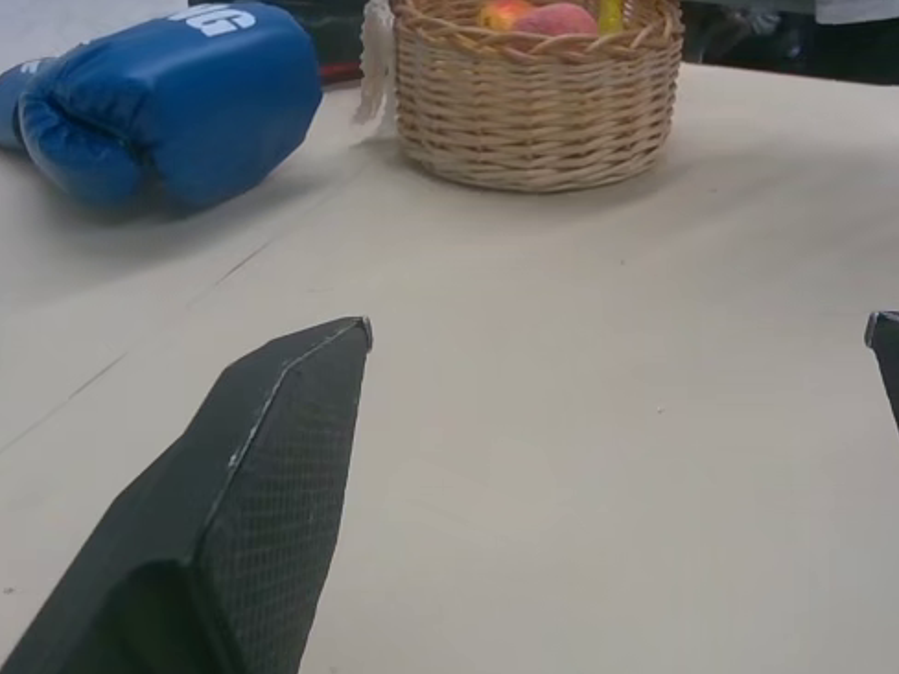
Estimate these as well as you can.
**Question:** How wide do my fingers need to spread to hold the blue boxing glove at (161, 98)?
**Answer:** 10.7 cm.

**Question:** Length of the blue boxing glove at (161, 98) (longest side)?
**Answer:** 16.1 cm.

